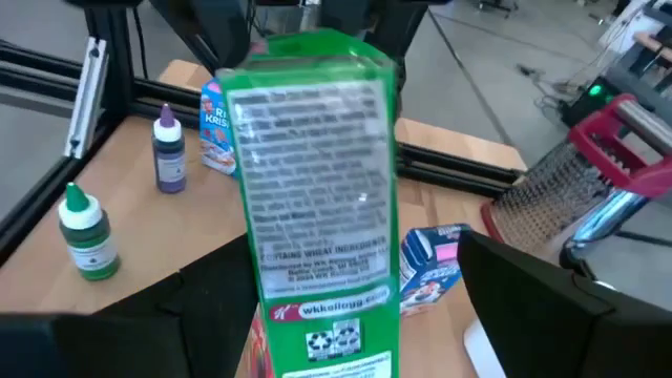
Determine the distance from pixel <446, 50> to pixel <587, 280>. In centimetres, please.
=> 388.0 centimeters
what is distance of pixel <446, 50> to the camera
In centimetres, please.
=> 350.6 centimeters
Find how much deeper pixel <613, 186> is than pixel <237, 76> in this image. In centimetres, please.
=> 32.9 centimeters
Which object, pixel <587, 280> or pixel <438, 321>, has more distance to the camera?
=> Pixel <438, 321>
Where along the depth axis is pixel <566, 194>, counting from the camera (centimetres)?
=> 45.3 centimeters
Distance of pixel <140, 188> from the lens (centimetres)?
=> 42.4 centimeters
how far is it pixel <237, 76> to pixel <613, 186>
In centimetres, please.
=> 48.4 centimeters
Please compute the straight-line distance between pixel <566, 194> and pixel <438, 321>. In centimetres, please.
=> 24.4 centimeters
